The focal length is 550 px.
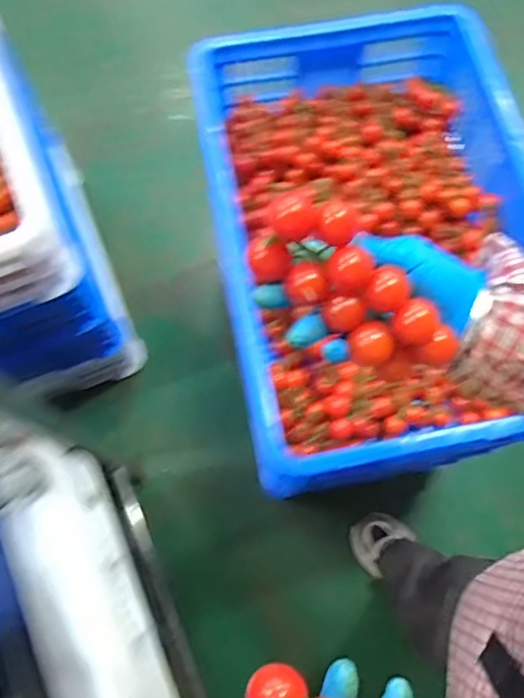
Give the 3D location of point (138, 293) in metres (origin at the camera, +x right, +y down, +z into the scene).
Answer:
(-0.301, -0.134, 1.353)

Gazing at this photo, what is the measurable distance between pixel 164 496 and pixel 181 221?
0.686m

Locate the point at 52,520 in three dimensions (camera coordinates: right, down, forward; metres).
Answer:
(-0.238, 0.195, 0.630)

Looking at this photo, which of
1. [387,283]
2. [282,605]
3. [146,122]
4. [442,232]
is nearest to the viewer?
[387,283]

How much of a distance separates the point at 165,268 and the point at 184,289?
8.7cm

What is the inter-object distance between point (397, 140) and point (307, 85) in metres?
0.159

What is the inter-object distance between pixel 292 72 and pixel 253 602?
0.937 metres

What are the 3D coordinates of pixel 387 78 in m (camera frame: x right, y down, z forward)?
(0.191, -0.411, 0.842)

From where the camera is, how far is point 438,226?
0.779 meters

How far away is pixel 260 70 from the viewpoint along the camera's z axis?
0.800m

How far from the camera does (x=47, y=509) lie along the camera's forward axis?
2.068 ft

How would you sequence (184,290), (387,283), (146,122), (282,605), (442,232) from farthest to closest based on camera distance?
(146,122) → (184,290) → (282,605) → (442,232) → (387,283)

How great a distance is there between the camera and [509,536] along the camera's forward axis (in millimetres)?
1142

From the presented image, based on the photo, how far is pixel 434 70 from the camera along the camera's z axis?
2.700 feet

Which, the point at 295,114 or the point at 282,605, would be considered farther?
the point at 282,605

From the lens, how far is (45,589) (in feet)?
1.882

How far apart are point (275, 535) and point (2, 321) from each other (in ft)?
2.212

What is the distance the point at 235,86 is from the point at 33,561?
2.215 ft

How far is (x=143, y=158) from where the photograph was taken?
1459 millimetres

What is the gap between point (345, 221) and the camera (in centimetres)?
30.1

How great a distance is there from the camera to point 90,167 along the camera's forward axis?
4.837 ft

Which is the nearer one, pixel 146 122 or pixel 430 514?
pixel 430 514

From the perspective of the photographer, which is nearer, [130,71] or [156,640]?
[156,640]
